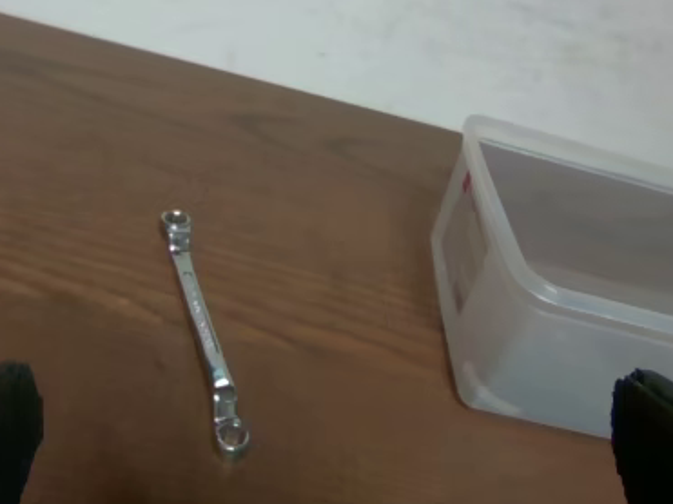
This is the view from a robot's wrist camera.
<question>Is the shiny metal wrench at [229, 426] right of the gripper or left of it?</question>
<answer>left</answer>
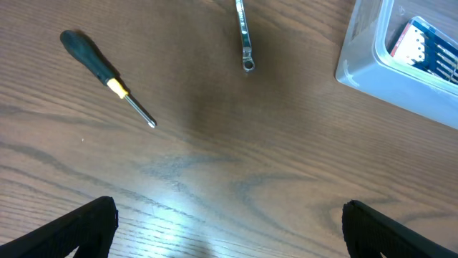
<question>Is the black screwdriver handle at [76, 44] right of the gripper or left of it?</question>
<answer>left</answer>
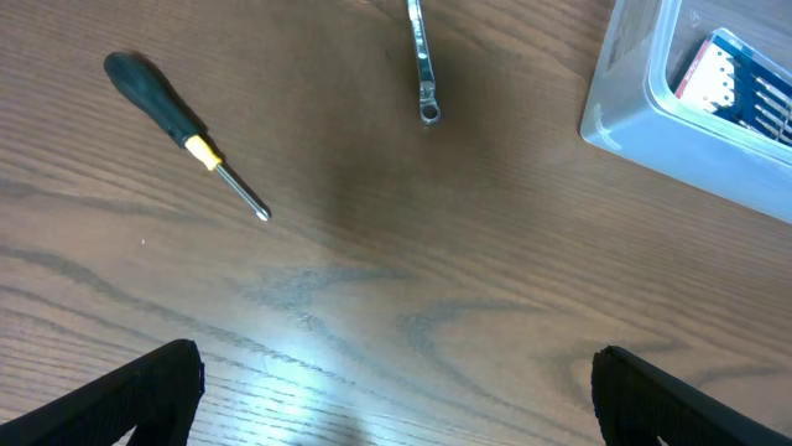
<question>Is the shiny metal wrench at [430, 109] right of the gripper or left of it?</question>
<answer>right</answer>
